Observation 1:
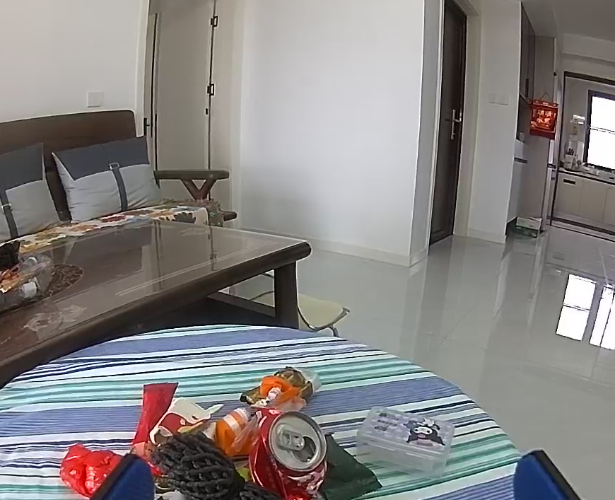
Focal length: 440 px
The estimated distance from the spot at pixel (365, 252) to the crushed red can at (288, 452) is 259 cm.
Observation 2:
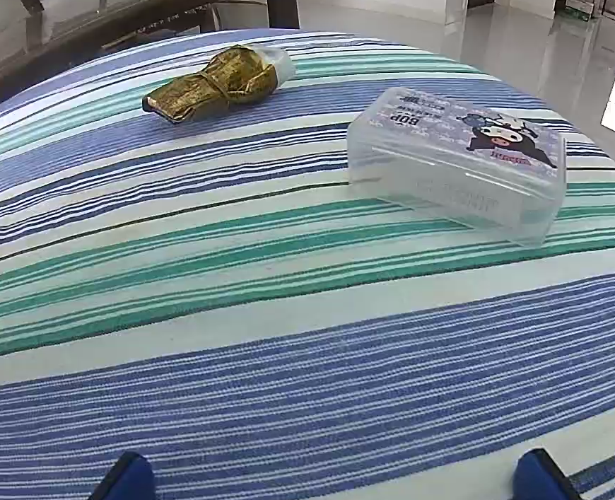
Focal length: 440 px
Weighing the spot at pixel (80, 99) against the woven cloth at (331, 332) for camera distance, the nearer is the woven cloth at (331, 332).
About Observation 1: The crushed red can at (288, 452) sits 32 cm from the camera.
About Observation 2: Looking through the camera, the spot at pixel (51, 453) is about 11 cm away.
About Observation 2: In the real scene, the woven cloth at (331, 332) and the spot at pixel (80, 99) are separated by 33 cm, point to point.
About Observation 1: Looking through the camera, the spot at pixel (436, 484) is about 34 cm away.
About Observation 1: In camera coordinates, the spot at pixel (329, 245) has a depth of 303 cm.
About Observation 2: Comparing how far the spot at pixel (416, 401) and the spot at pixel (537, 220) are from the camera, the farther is the spot at pixel (537, 220).
